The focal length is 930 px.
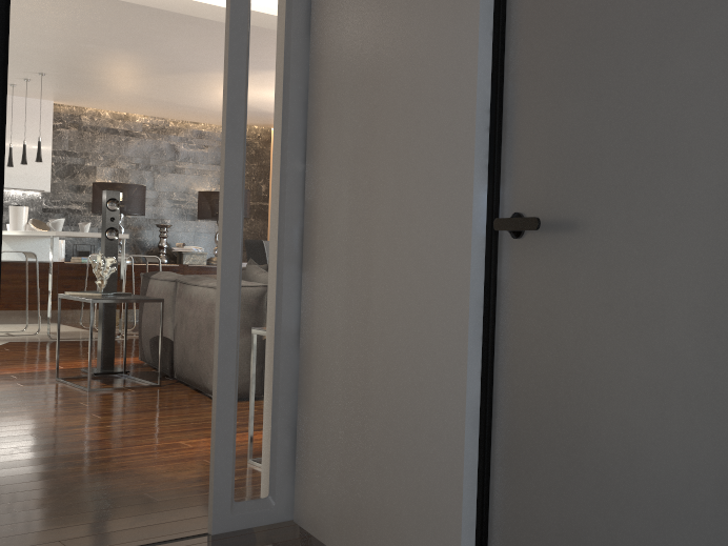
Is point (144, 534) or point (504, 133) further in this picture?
point (144, 534)

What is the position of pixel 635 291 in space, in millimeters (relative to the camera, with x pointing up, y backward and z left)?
(-36, -1678, -506)

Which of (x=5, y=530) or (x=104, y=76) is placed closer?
(x=5, y=530)

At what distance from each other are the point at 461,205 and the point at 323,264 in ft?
2.82

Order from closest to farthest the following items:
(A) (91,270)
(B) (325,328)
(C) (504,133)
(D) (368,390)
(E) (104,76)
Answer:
(C) (504,133), (D) (368,390), (B) (325,328), (E) (104,76), (A) (91,270)

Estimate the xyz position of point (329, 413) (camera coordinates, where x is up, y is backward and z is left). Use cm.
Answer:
(-43, -286, 10)

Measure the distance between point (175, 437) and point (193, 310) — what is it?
4.84 ft

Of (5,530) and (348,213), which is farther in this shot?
(5,530)

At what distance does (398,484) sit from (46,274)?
9.04 meters

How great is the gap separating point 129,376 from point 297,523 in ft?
12.0

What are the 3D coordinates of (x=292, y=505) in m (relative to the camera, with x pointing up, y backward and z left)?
(-0.77, -3.14, 0.23)

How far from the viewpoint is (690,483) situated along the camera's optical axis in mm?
1541

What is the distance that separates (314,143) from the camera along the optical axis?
3.04 m

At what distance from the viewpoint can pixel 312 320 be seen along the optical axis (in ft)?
9.88

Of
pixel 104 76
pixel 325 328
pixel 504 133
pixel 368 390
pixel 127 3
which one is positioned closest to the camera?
pixel 504 133

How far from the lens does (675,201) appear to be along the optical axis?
159 centimetres

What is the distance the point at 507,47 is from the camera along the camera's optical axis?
2.10m

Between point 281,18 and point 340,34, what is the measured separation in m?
0.30

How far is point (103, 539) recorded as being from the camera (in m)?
2.95

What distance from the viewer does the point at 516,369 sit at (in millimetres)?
2037

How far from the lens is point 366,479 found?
8.57 ft

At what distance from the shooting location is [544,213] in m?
1.95

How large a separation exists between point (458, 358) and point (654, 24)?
90cm
